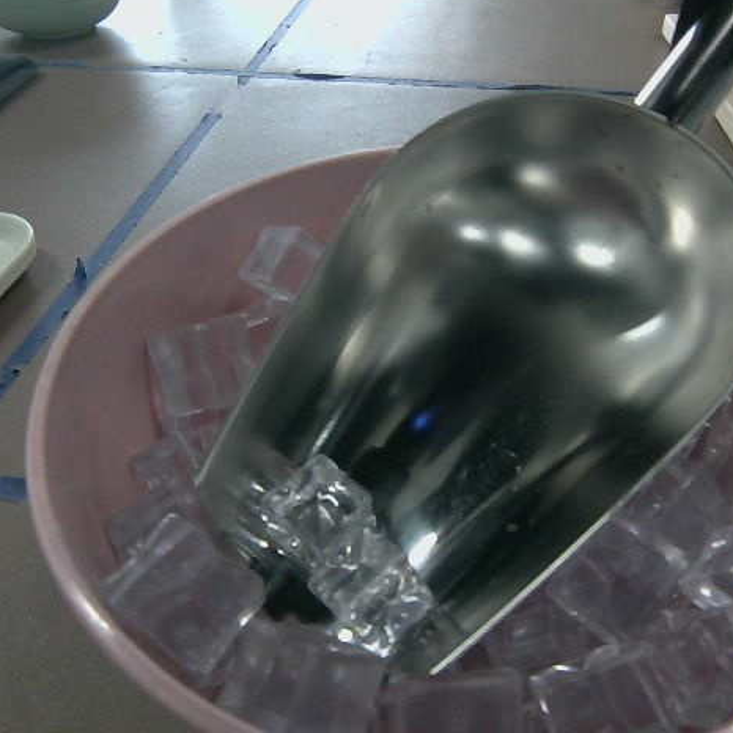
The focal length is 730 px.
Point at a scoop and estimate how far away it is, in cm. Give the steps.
Position in the image: (532, 307)
Edges: (391, 159), (675, 446)
Size in pixels = sqrt((675 - 391)^2 + (446 - 159)^2) = 404 px
Actual size: about 10.3 cm
Depth = focal length * actual size / size in pixels = 730 * 10.3 / 404 = 18.6 cm
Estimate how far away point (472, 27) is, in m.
0.639
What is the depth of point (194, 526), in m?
0.154
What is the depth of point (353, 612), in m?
0.156
